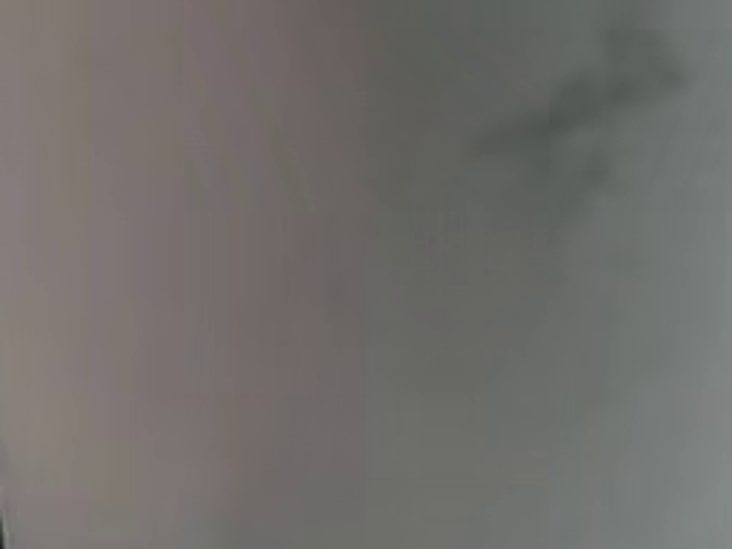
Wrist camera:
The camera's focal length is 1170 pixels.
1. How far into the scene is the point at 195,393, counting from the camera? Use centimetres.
It's roughly 5.9 centimetres from the lens.
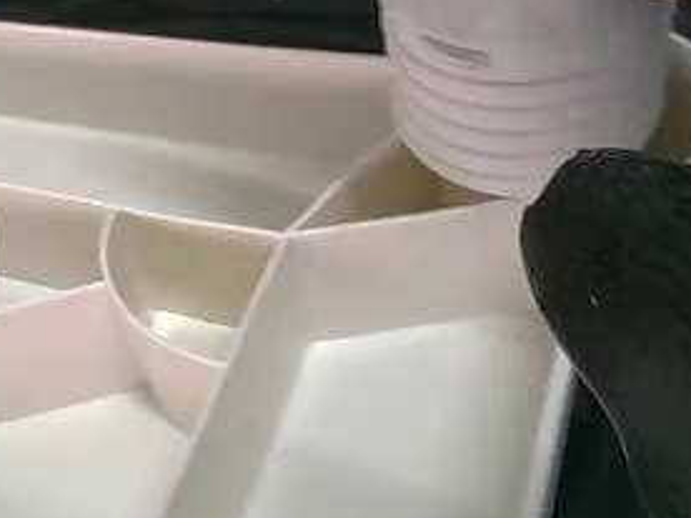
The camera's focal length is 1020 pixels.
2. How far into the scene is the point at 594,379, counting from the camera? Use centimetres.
It's roughly 9.6 centimetres from the lens.
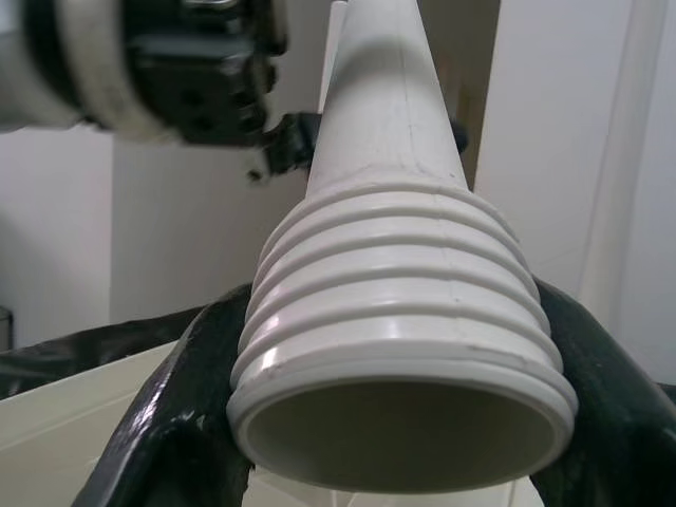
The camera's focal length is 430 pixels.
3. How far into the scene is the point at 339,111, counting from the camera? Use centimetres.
It's roughly 9.8 centimetres from the lens.
